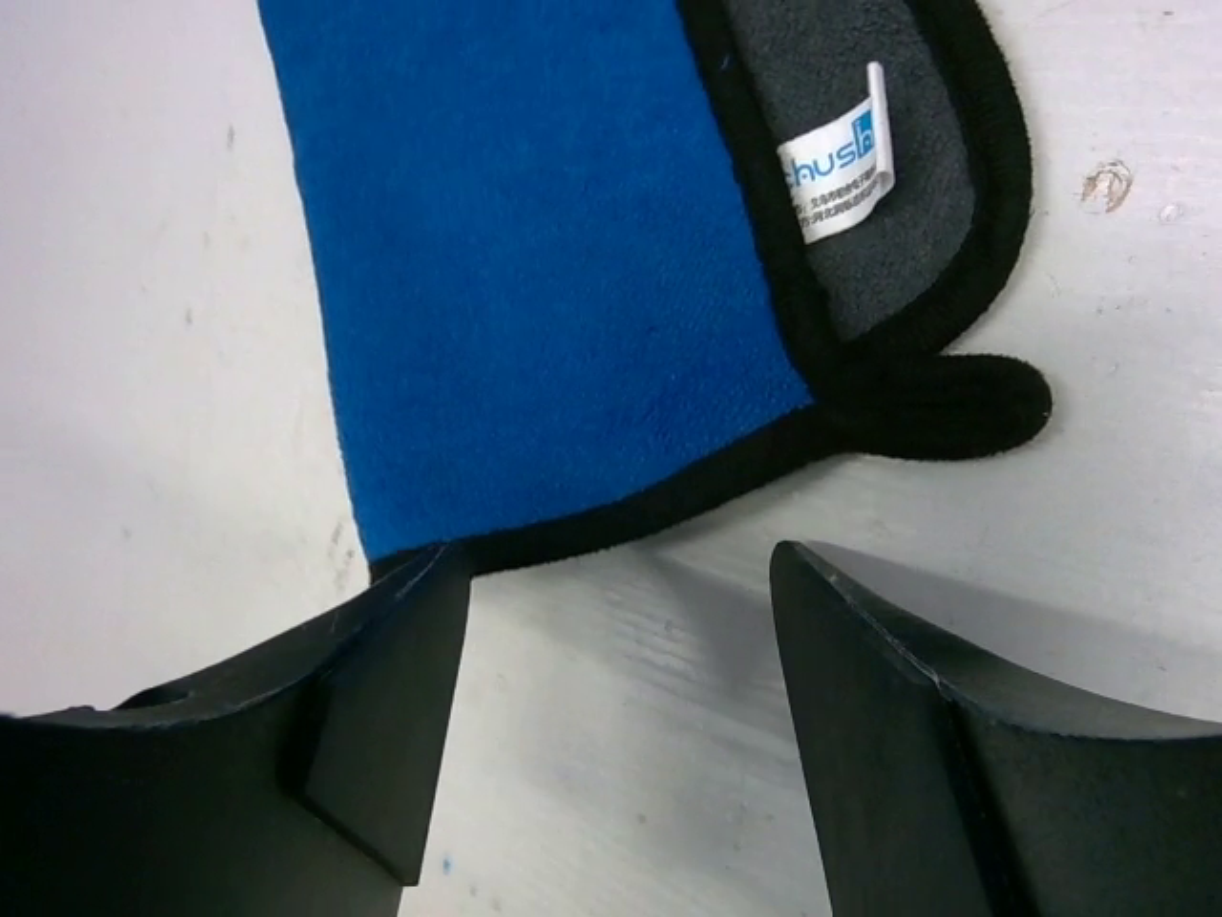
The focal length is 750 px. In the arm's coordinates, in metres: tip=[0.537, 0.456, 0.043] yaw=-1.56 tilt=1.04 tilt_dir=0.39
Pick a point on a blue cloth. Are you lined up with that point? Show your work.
Blue cloth: at (548, 323)
Going straight down, the gripper lands at: (665, 555)
Offset right in the picture ≈ -0.023 m
Offset up in the picture ≈ 0.052 m
Picture right, in the arm's axes = (cos(yaw), sin(yaw)) = (cos(-1.56), sin(-1.56)) = (0.011, -1.000)
Picture up, in the arm's axes = (-sin(yaw), cos(yaw)) = (1.000, 0.011)
Move = offset right × picture right + offset up × picture up = -0.023 × (0.011, -1.000) + 0.052 × (1.000, 0.011) = (0.052, 0.024) m
New position = tip + move = (0.537, 0.456) + (0.052, 0.024) = (0.589, 0.480) m
Distance to move = √(0.052² + 0.024²) = 0.057 m
Lined up (within 0.02 m)? 0.057 ≥ 0.02, so no
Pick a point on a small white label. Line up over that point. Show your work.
Small white label: at (837, 167)
Going straight down, the gripper lands at: (665, 555)
Offset right in the picture ≈ 0.041 m
Offset up in the picture ≈ 0.076 m
Picture right, in the arm's axes = (cos(yaw), sin(yaw)) = (cos(-1.56), sin(-1.56)) = (0.011, -1.000)
Picture up, in the arm's axes = (-sin(yaw), cos(yaw)) = (1.000, 0.011)
Move = offset right × picture right + offset up × picture up = 0.041 × (0.011, -1.000) + 0.076 × (1.000, 0.011) = (0.076, -0.040) m
New position = tip + move = (0.537, 0.456) + (0.076, -0.040) = (0.613, 0.416) m
Distance to move = √(0.076² + (-0.040)²) = 0.086 m
Lined up before the move (within 0.02 m)? 0.086 ≥ 0.02, so no
